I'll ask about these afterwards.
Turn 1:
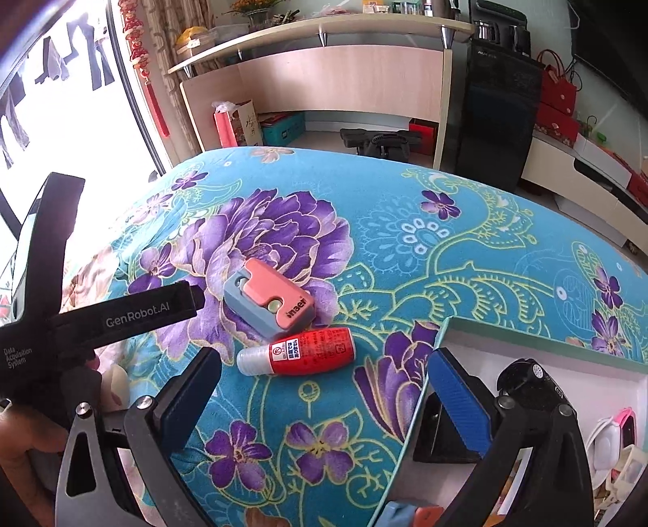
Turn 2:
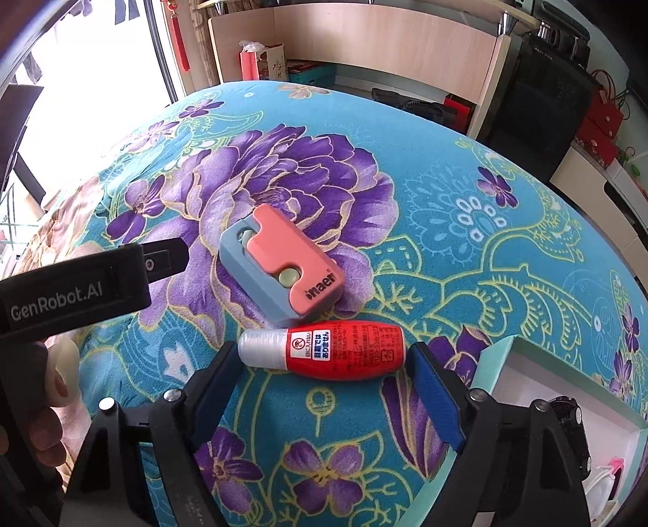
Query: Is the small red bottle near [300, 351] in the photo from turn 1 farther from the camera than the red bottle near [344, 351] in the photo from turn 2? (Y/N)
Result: Y
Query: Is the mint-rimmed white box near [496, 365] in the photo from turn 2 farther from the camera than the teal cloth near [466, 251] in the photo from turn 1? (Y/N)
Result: N
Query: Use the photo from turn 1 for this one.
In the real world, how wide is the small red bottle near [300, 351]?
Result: 2.6 cm
